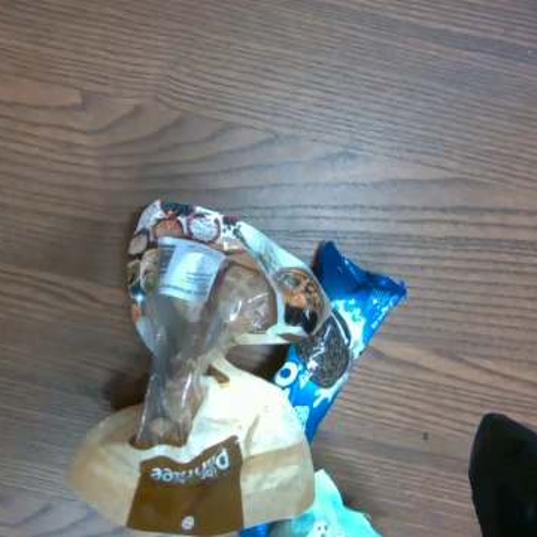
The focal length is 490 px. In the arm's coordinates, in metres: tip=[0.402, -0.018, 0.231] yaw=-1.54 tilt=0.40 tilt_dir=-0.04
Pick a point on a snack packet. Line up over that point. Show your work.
Snack packet: at (191, 467)
Going straight down, the gripper lands at: (195, 309)
Gap right in the picture ≈ -0.002 m
Gap up in the picture ≈ -0.096 m
Picture right, in the arm's axes = (cos(yaw), sin(yaw)) = (cos(-1.54), sin(-1.54)) = (0.031, -1.000)
Picture up, in the arm's axes = (-sin(yaw), cos(yaw)) = (1.000, 0.031)
Move = gap right × picture right + gap up × picture up = -0.002 × (0.031, -1.000) + (-0.096) × (1.000, 0.031) = (-0.096, -0.001) m
New position = tip + move = (0.402, -0.018) + (-0.096, -0.001) = (0.306, -0.019) m
Length of the move = √((-0.096)² + (-0.001)²) = 0.096 m
Lined up already (within 0.02 m)? 0.096 ≥ 0.02, so no
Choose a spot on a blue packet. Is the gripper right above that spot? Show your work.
Blue packet: at (366, 293)
Going straight down, the gripper lands at: (195, 309)
Gap right in the picture ≈ 0.104 m
Gap up in the picture ≈ 0.010 m
Picture right, in the arm's axes = (cos(yaw), sin(yaw)) = (cos(-1.54), sin(-1.54)) = (0.031, -1.000)
Picture up, in the arm's axes = (-sin(yaw), cos(yaw)) = (1.000, 0.031)
Move = gap right × picture right + gap up × picture up = 0.104 × (0.031, -1.000) + 0.010 × (1.000, 0.031) = (0.013, -0.104) m
New position = tip + move = (0.402, -0.018) + (0.013, -0.104) = (0.415, -0.122) m
Length of the move = √(0.013² + (-0.104)²) = 0.105 m
Lined up (within 0.02 m)? 0.105 ≥ 0.02, so no
